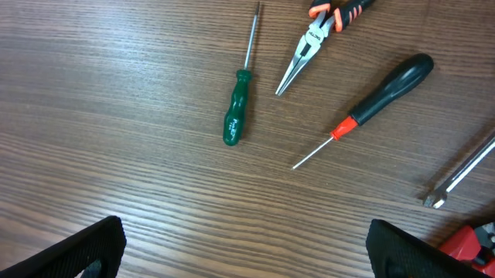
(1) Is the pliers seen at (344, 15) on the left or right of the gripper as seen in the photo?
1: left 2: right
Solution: 2
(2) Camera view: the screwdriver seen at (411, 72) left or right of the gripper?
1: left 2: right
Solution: 2
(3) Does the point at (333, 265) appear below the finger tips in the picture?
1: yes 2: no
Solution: 1
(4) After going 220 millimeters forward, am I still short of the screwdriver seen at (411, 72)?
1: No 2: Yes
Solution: 1
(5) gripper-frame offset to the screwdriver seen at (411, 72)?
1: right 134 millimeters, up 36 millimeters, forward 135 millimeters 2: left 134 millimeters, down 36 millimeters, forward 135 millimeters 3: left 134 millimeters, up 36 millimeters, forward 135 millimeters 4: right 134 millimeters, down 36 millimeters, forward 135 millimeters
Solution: 1
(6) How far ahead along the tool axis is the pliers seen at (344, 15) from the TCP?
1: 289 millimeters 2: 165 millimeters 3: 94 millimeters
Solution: 2
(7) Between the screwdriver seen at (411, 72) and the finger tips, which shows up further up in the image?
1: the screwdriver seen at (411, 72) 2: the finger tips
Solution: 1
